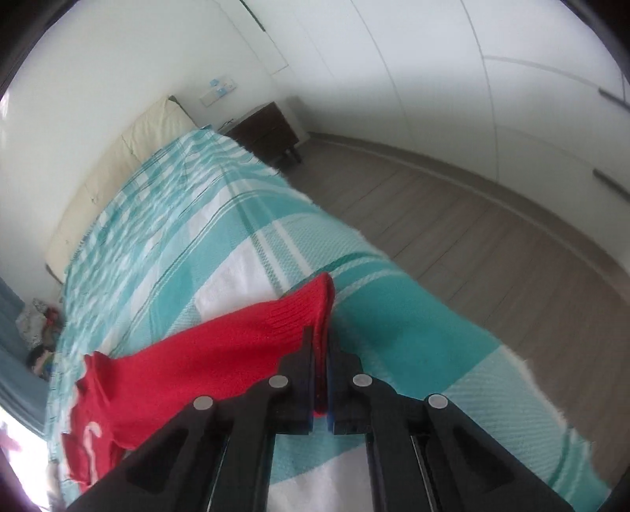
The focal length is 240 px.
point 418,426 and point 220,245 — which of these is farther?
point 220,245

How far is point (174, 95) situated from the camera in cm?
108.8

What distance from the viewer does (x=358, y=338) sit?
124 millimetres

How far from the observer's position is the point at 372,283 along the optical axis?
0.141m

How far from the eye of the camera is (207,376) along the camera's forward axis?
0.147m

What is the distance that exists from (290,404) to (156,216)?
78.4 centimetres

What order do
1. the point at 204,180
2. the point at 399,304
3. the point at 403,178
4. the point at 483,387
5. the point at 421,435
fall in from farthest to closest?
the point at 403,178, the point at 204,180, the point at 399,304, the point at 483,387, the point at 421,435

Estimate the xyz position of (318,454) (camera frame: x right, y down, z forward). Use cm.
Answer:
(0.0, 9.6, 10.1)

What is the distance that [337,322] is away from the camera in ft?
0.435

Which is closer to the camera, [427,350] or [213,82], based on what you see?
[427,350]

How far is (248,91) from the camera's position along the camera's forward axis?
1322 millimetres

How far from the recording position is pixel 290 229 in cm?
19.5

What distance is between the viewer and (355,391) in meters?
0.072

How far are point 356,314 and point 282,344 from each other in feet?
0.152

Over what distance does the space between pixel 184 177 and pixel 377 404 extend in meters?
0.923

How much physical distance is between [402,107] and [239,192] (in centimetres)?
80.4

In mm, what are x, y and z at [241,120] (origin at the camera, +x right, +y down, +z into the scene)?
(-462, -912, 1212)

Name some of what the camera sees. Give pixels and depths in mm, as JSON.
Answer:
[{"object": "nightstand", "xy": [268, 134], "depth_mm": 1288}]
